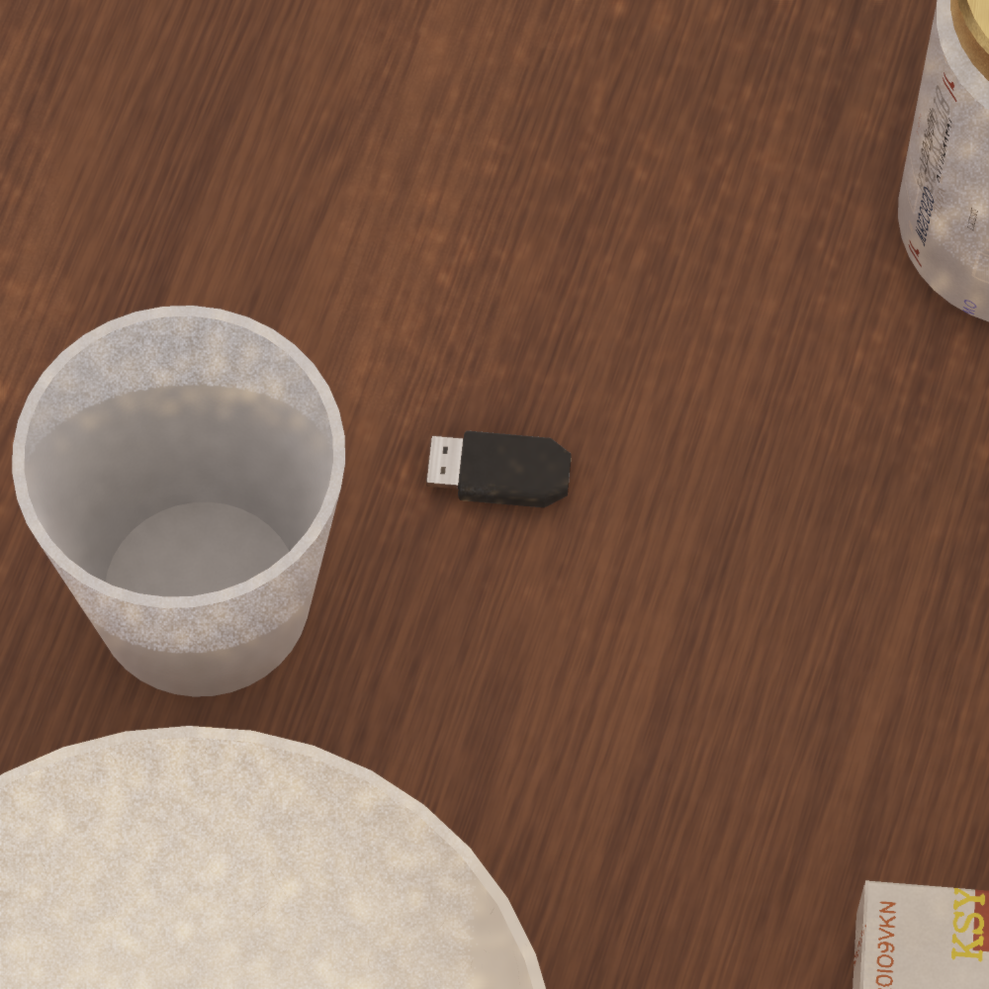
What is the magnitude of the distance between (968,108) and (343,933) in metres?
0.27

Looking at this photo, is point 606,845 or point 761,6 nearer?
point 606,845

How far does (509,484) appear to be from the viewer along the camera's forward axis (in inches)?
43.50

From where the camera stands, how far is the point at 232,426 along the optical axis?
1.07 metres

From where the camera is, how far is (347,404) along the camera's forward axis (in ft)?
3.69

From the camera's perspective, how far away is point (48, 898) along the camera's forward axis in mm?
1043

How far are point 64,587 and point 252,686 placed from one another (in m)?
0.06

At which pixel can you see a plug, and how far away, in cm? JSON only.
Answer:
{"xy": [500, 468], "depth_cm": 110.7}

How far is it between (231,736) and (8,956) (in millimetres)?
85

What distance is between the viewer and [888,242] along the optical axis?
45.11 inches

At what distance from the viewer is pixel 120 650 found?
1.06 metres

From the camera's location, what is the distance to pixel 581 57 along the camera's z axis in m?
1.17

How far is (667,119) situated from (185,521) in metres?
0.18

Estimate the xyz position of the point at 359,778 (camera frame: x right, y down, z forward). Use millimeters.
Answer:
(-34, 71, 1017)

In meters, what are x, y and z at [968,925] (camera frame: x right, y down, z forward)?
(0.121, 0.110, 1.033)

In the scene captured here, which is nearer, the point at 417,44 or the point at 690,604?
the point at 690,604

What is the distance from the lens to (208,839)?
3.433 feet

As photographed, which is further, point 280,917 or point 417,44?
point 417,44
